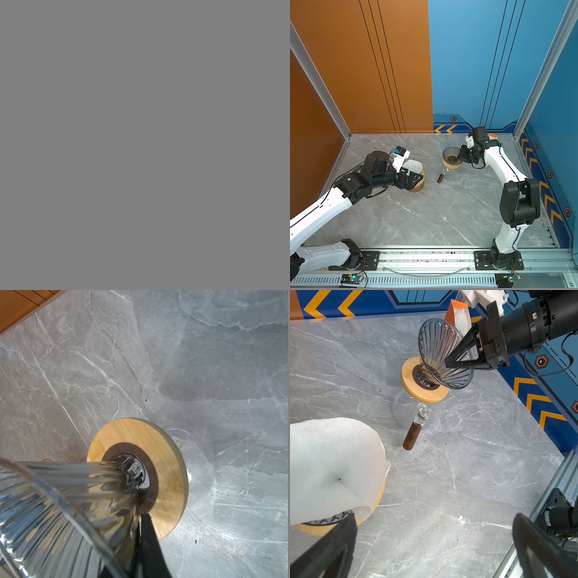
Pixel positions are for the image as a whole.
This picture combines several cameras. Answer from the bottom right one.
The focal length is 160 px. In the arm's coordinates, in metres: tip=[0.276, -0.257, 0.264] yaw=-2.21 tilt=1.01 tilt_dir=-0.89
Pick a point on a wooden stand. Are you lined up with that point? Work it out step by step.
Wooden stand: at (311, 530)
Going straight down, the gripper lands at: (384, 525)
Offset right in the picture: about -0.091 m
Offset up in the picture: about -0.004 m
Picture right, in the arm's axes = (cos(yaw), sin(yaw)) = (cos(-2.21), sin(-2.21)) = (-0.597, -0.803)
Picture up, in the arm's axes = (-sin(yaw), cos(yaw)) = (0.803, -0.597)
Move = offset right * picture right + offset up * picture up = -0.091 * (-0.597, -0.803) + (-0.004) * (0.803, -0.597) = (0.051, 0.075) m
New position = tip + move = (0.276, -0.257) + (0.051, 0.075) = (0.327, -0.182) m
Distance to move = sqrt(0.051^2 + 0.075^2) = 0.091 m
Lined up (within 0.02 m)? 0.091 >= 0.02, so no
